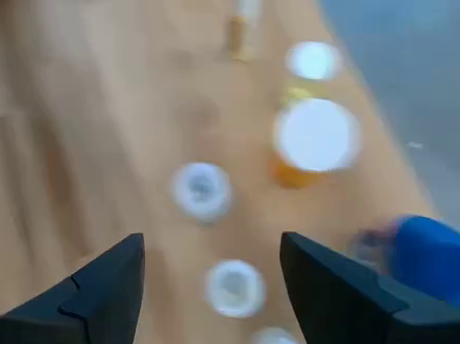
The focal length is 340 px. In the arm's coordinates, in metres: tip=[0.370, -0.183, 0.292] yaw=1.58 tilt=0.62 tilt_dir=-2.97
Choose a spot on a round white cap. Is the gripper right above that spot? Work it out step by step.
Round white cap: at (312, 57)
Spot straight below the gripper: (221, 260)
Offset right in the image ≈ 0.060 m
Offset up in the image ≈ 0.124 m
Image right, in the arm's axes = (cos(yaw), sin(yaw)) = (cos(1.58), sin(1.58)) = (-0.009, 1.000)
Image up, in the arm's axes = (-sin(yaw), cos(yaw)) = (-1.000, -0.009)
Move = offset right × image right + offset up × image up = 0.060 × (-0.009, 1.000) + 0.124 × (-1.000, -0.009) = (-0.125, 0.059) m
Target = tip + move = (0.370, -0.183) + (-0.125, 0.059) = (0.245, -0.124) m
Length of the move = √((-0.125)² + 0.059²) = 0.138 m
Lined up (within 0.02 m)? 0.138 ≥ 0.02, so no
